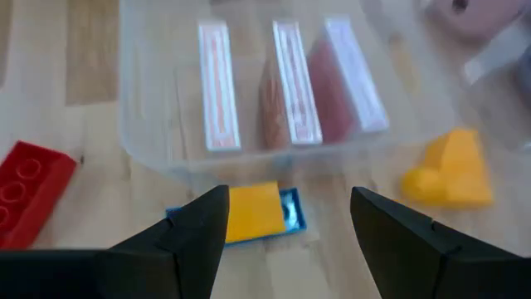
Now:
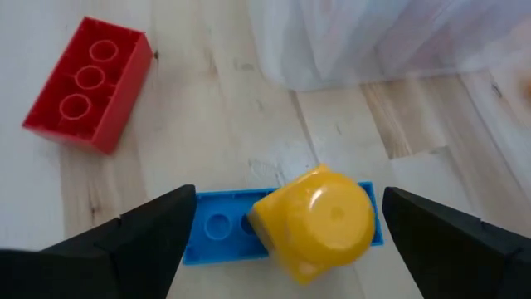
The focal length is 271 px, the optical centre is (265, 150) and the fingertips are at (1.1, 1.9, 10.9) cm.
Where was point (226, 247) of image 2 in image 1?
out of view
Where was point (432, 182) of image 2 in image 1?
[300, 273]
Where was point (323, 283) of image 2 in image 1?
out of view
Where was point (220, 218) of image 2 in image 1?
out of view
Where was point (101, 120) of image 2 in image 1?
[16, 227]
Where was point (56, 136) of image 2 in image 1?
out of view
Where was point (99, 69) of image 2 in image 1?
[22, 184]
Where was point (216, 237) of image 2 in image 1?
out of view
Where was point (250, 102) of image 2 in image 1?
[154, 201]
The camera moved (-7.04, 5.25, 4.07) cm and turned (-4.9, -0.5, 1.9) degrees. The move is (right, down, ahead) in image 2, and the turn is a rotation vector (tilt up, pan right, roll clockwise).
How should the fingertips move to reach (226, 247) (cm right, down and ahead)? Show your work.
Same point in image 1: out of view, so can't triangulate
Estimated depth ≈ 12.5 cm
Right of the camera = (x - centre x) × depth / focal length = (226 - 265) × 12.5 / 271 = -1.8 cm
Down from the camera = (y - centre y) × depth / focal length = (247 - 150) × 12.5 / 271 = 4.5 cm
From the fingertips = (right, down, depth) - fingertips = (-1.8, 4.5, 12.5) - (1.1, 1.9, 10.9) = (-2.9, 2.6, 1.6) cm
Is that point where the fingertips would close? no
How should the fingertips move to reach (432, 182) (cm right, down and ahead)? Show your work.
Same point in image 1: (300, 273)
Lens distortion: small
Without the rotation = (300, 273) rotated by (4.9, 0.5, -1.9) degrees = (305, 245)
Parallax in x = 305 - 432 = -127 px
Pixels from centre = 305 - 265 = 40 px
Depth = (focal length × move right - pixels from centre × move ahead) / parallax = (271 × (-7.04) - 40 × 4.07) / (-127) = (-1907.84 - 162.8) / (-127) = -2070.64 / (-127) = 16.3 cm
Right of the camera ≈ 10.2 cm
Down from the camera ≈ 1.9 cm
From the fingertips = (right, down, depth) - fingertips = (10.2, 1.9, 16.3) - (1.1, 1.9, 10.9) = (9.1, 0.0, 5.4) cm
Is that point where the fingertips would close? no
